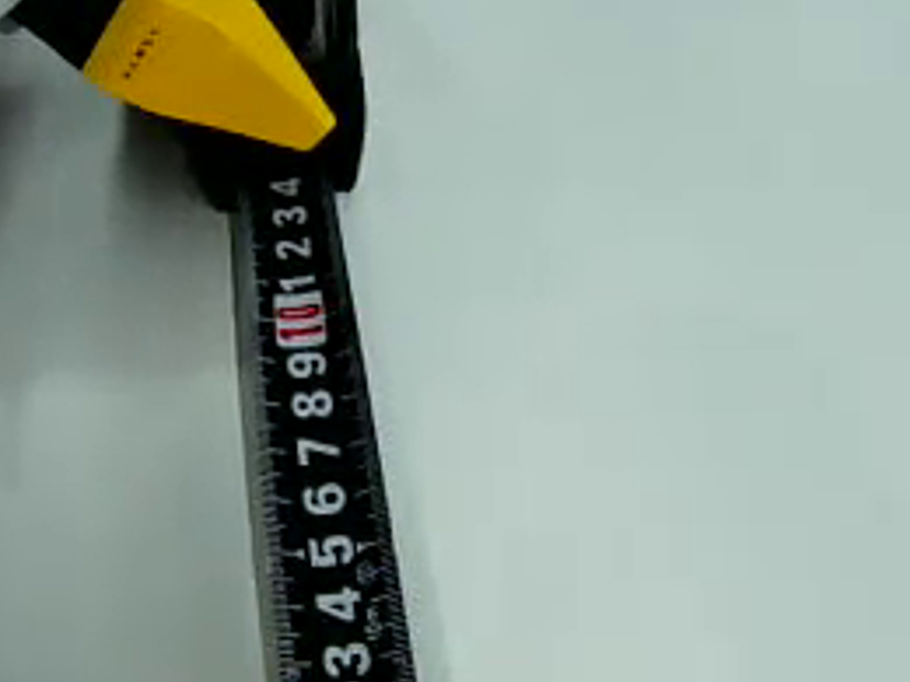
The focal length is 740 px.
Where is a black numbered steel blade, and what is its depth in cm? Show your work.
Position in the image: (337, 627)
Opposite edges: (257, 518), (386, 501)
Span in pixels = sqrt((386 - 257)^2 + (518 - 501)^2) = 130 px
Real span ≈ 2.2 cm
Depth = focal length * real span / span in pixels = 740 * 2.2 / 130 = 12.5 cm
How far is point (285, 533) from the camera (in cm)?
12.5
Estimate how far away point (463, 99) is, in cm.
18.8
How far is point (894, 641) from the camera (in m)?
0.126
